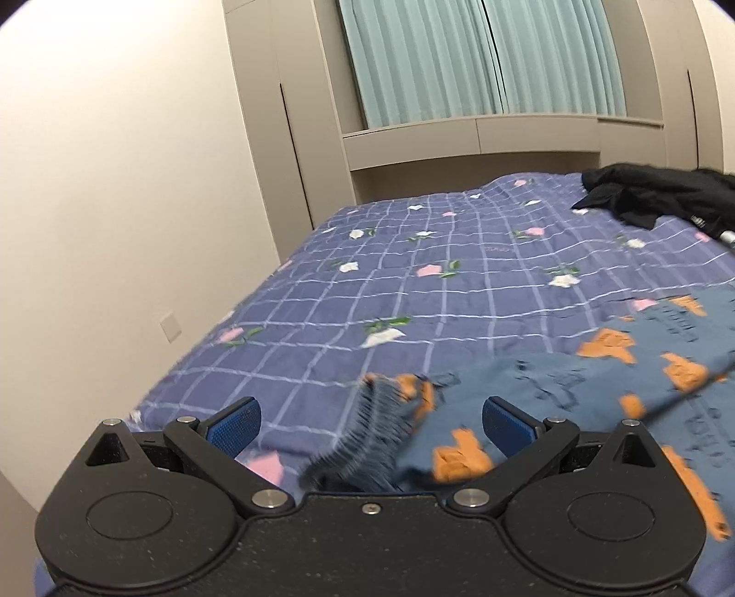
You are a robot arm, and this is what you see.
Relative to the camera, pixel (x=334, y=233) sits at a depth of 0.95 m.
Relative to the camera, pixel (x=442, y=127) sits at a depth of 1.53 m.
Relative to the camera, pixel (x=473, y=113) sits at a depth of 1.82 m.
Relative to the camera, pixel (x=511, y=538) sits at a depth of 0.05 m.
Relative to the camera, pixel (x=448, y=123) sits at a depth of 1.51 m.
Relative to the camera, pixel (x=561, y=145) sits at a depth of 1.42 m.
